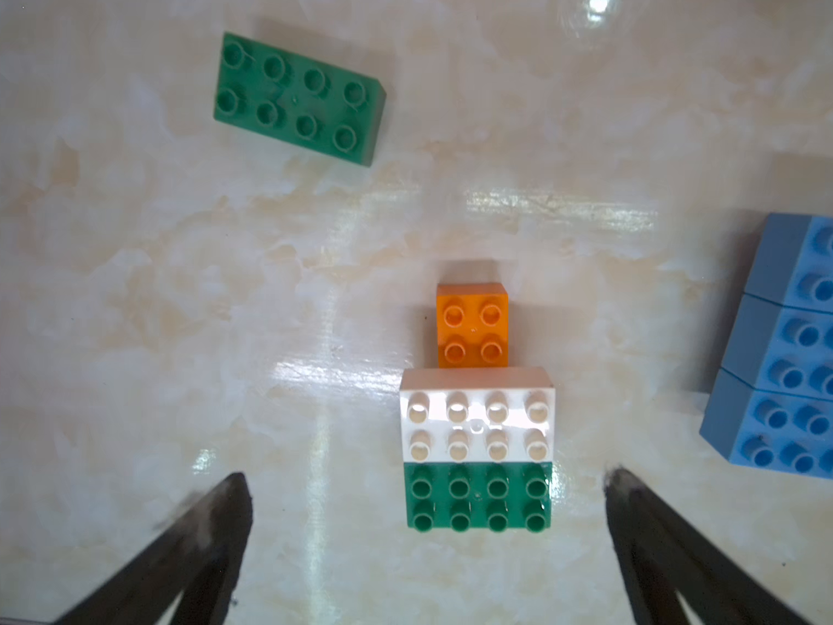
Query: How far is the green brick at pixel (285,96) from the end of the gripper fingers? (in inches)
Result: 6 inches
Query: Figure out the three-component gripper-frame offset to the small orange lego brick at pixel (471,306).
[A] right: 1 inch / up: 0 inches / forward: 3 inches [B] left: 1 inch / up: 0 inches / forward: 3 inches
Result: A
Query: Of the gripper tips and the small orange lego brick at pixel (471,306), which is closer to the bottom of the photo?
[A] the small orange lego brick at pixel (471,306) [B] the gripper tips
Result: B
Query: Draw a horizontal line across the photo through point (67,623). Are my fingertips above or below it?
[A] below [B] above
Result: B
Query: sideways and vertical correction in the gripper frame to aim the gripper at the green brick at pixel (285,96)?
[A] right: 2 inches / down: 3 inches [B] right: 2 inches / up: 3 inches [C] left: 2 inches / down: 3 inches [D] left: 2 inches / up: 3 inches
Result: D
